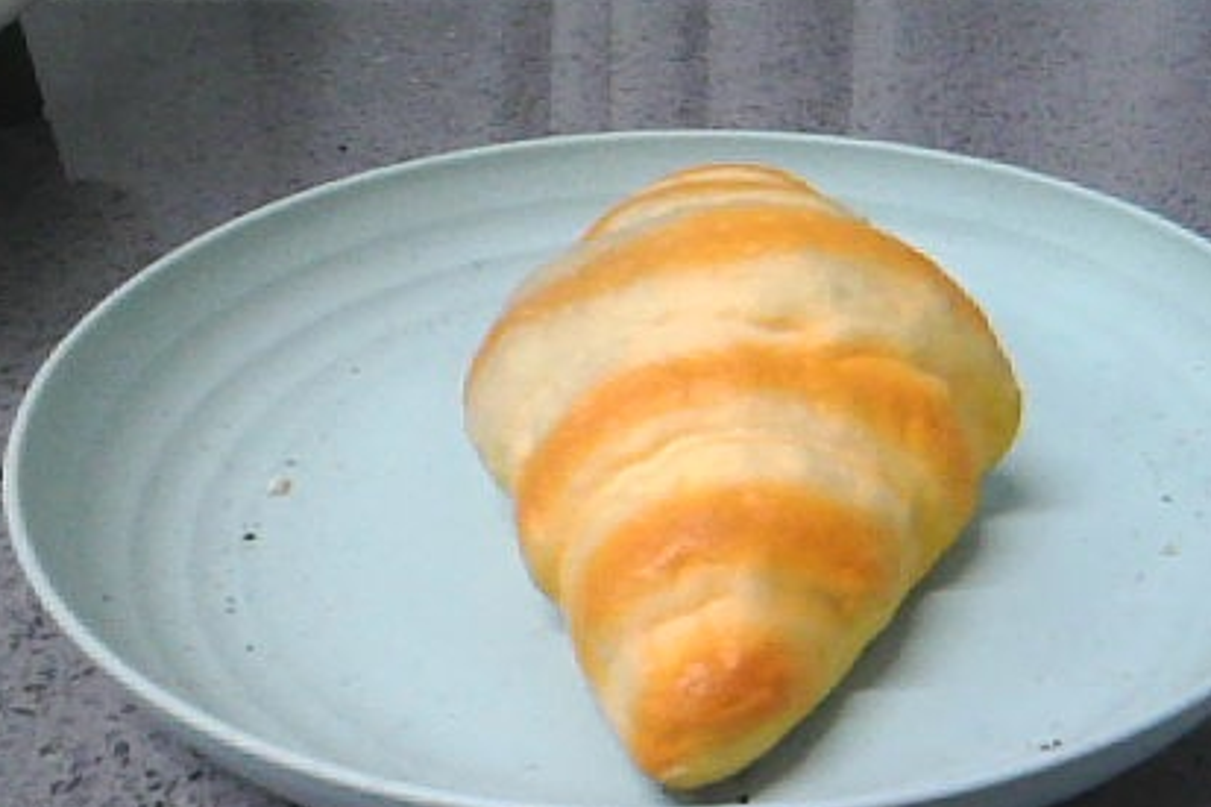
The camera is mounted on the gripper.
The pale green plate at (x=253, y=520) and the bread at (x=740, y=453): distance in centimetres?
9.3 centimetres.
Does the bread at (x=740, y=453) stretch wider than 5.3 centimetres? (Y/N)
Y.
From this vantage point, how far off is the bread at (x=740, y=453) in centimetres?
19.3 centimetres.
